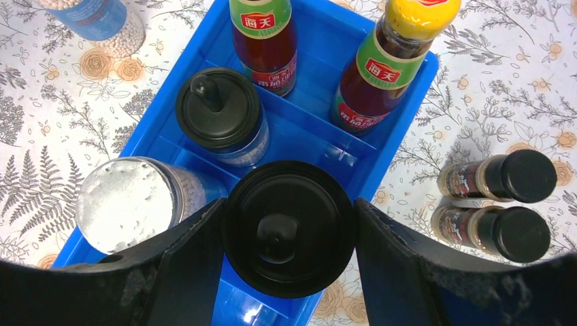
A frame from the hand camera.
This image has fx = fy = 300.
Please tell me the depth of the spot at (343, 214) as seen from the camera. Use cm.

approx. 12.7 cm

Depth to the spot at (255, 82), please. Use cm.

approx. 27.2 cm

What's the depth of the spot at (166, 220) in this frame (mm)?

approx. 164 mm

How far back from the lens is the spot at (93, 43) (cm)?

approx. 30.9 cm

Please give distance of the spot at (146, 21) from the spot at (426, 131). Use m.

approx. 0.349 m

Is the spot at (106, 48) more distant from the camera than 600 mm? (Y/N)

N

